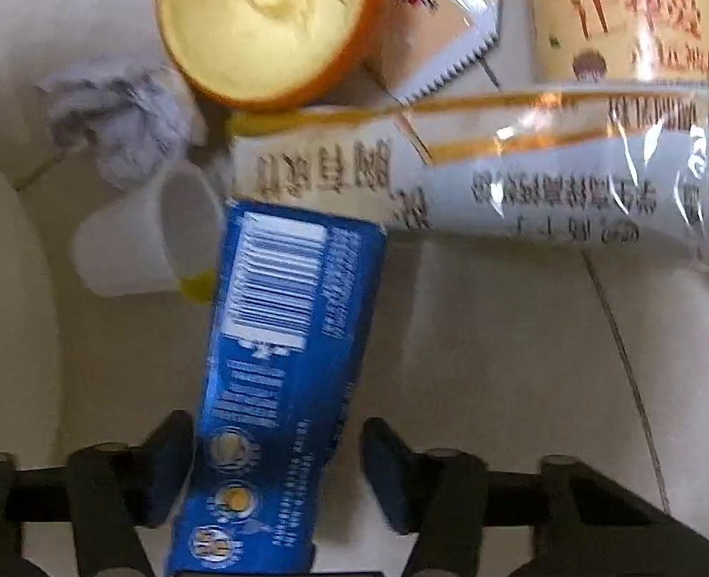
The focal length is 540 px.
1. Give me the range from the camera to the spot at pixel (14, 94). In centimeters, please.
~18.4 centimeters
2. depth from camera for the spot at pixel (300, 429)
In centimeters, please.
~12.4 centimeters
3. What depth would a depth sensor at the camera report for the spot at pixel (187, 368) in centimeters?
~17.9 centimeters
